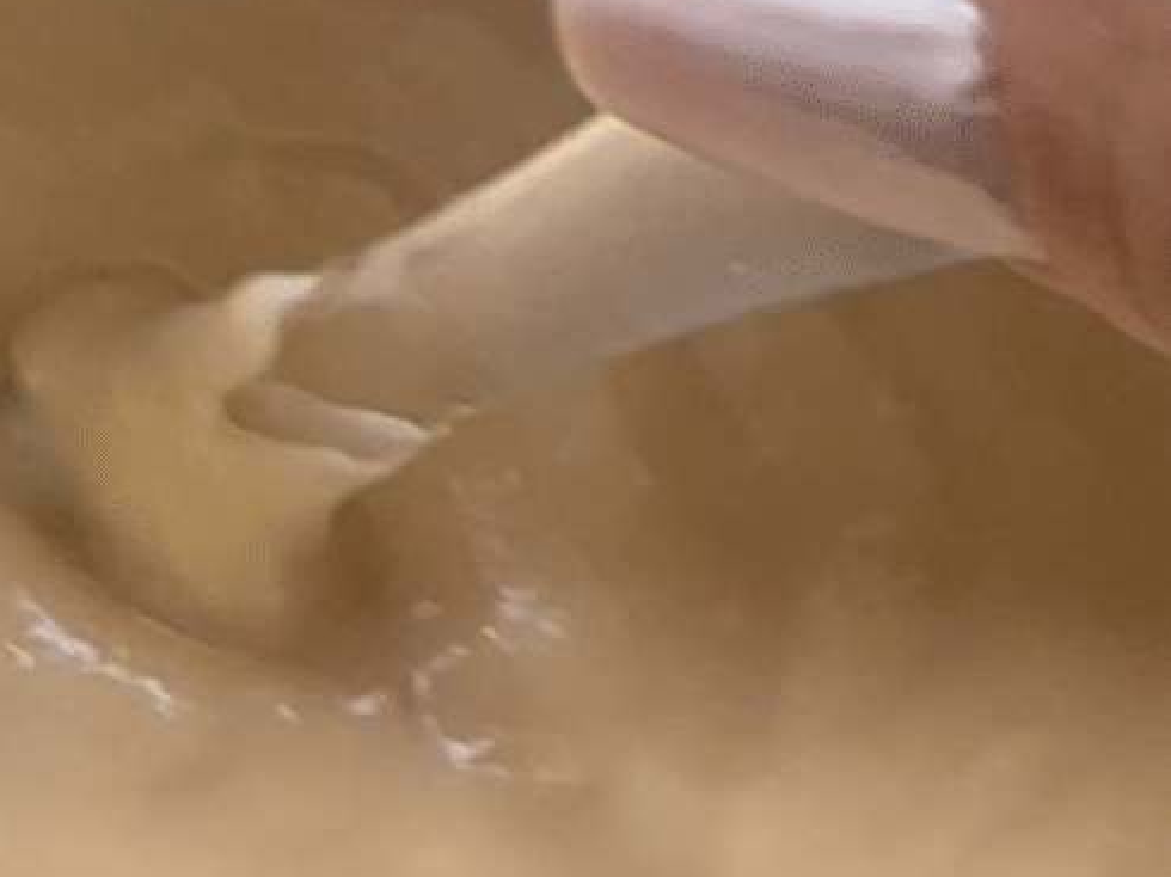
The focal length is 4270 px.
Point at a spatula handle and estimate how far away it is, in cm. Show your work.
Position in the image: (574, 273)
Opposite edges: (285, 338), (966, 254)
Apparent size = sqrt((966 - 285)^2 + (338 - 254)^2) = 686 px
Physical size: about 3.2 cm
Distance from the camera = focal length * physical size / apparent size = 4270 * 3.2 / 686 = 19.9 cm
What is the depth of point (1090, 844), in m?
0.230
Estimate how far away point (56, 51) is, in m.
0.249
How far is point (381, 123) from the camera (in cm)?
25.0
